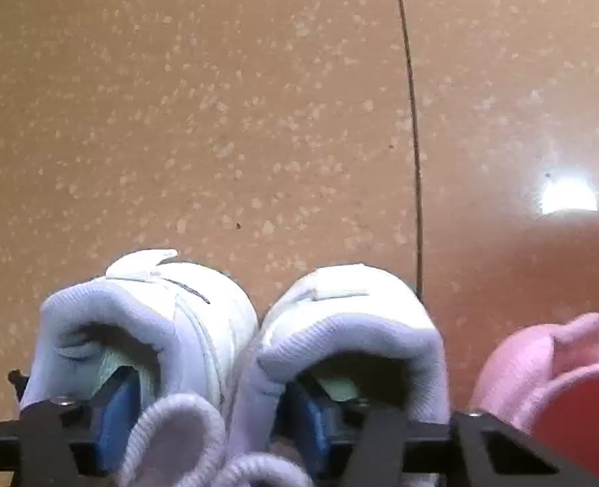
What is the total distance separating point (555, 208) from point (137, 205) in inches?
7.73

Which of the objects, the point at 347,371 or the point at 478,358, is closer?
the point at 347,371

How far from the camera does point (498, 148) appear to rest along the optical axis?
0.215 m

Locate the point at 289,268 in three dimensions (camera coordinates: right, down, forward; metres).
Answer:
(-0.004, 0.011, 0.217)

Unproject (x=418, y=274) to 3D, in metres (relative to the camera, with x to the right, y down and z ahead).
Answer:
(0.052, 0.013, 0.212)

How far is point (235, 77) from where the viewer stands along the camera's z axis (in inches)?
9.30

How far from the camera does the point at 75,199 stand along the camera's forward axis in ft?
0.777

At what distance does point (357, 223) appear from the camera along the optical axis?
0.714 feet

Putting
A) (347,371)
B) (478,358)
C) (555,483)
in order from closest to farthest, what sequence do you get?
(555,483)
(347,371)
(478,358)

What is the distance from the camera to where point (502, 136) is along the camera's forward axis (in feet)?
0.705

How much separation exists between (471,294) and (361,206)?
0.200ft

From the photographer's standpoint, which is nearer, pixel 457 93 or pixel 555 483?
pixel 555 483

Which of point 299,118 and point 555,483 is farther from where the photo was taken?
point 299,118

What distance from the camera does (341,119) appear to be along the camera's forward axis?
0.741 ft

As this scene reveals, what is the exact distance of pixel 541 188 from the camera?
0.686ft

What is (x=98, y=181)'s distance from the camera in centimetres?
23.7

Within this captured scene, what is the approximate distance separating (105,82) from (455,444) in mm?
244

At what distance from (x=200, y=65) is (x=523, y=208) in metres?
0.169

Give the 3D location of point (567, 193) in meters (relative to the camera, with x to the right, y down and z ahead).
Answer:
(0.125, -0.024, 0.207)

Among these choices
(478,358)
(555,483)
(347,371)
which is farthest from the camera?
(478,358)

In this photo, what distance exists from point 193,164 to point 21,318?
0.395 feet

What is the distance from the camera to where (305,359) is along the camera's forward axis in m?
0.103

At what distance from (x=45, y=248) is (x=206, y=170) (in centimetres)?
9.4
